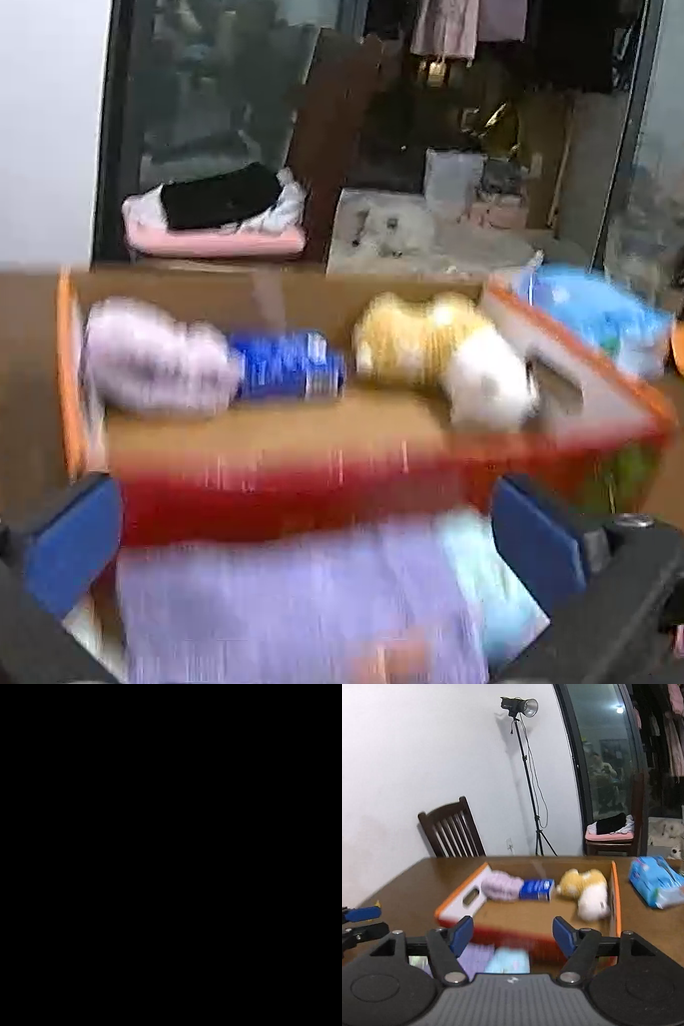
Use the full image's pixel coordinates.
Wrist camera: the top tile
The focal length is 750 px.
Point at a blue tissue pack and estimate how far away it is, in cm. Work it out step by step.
Position in the image: (288, 365)
Edges: (241, 367), (344, 364)
Span in pixels = sqrt((344 - 241)^2 + (367 - 364)^2) = 103 px
Physical span ≈ 6.7 cm
Distance from the camera = focal length * physical span / span in pixels = 750 * 6.7 / 103 = 48.8 cm
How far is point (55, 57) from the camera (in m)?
1.663
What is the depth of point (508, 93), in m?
3.566
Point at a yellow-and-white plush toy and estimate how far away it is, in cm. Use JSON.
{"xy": [443, 350], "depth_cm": 50.4}
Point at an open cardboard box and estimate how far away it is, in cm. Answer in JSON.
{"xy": [594, 405], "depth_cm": 44.8}
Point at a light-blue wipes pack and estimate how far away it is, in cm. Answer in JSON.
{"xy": [598, 314], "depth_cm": 57.9}
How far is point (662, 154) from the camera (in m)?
2.333
